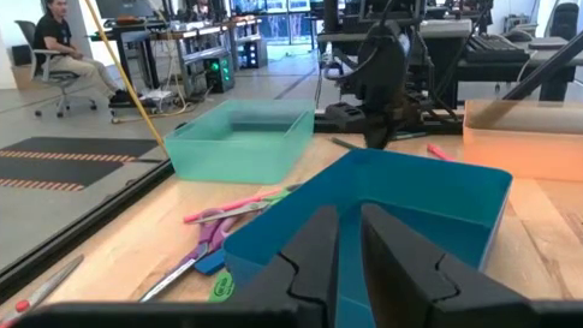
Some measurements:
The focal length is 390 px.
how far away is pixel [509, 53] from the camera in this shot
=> The camera is 102.6 centimetres from pixel [509, 53].
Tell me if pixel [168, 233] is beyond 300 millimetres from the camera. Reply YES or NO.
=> YES
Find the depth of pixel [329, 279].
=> 6.6 centimetres.
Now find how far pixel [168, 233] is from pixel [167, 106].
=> It's about 433.9 centimetres.
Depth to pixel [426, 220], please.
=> Pixel [426, 220] sits about 43.8 centimetres away.
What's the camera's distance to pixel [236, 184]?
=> Roughly 57.8 centimetres from the viewpoint.
